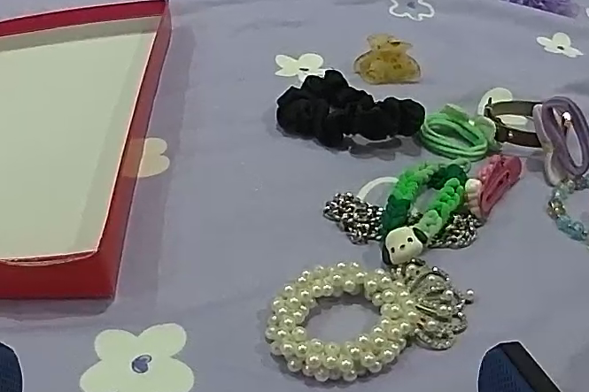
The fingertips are 0.067 m off the bed.
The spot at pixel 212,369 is 0.000 m above the bed.
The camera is 0.179 m above the bed.
